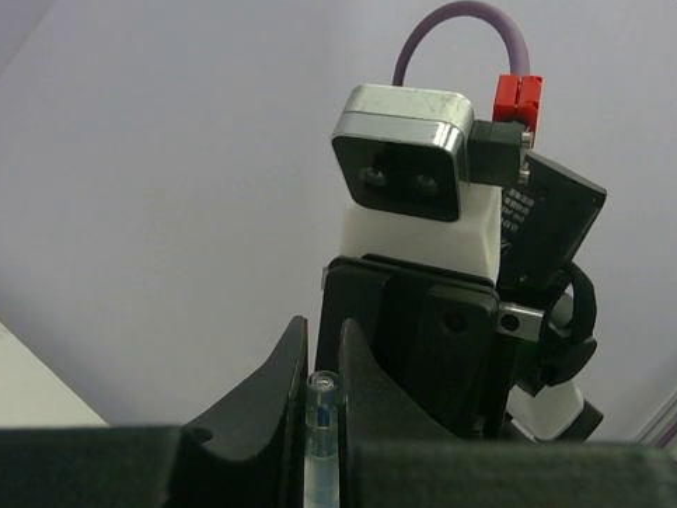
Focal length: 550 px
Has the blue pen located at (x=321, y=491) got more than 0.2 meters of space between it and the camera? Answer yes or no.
No.

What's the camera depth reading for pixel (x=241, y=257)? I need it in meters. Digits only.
0.779

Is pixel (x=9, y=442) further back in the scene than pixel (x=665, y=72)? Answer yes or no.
No.

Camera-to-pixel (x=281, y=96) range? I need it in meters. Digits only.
0.777

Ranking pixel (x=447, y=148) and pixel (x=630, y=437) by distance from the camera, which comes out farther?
pixel (x=630, y=437)

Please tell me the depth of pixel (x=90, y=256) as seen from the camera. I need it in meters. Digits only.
0.813

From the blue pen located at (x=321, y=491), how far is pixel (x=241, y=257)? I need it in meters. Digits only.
0.687

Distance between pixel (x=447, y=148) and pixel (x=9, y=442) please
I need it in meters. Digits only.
0.137

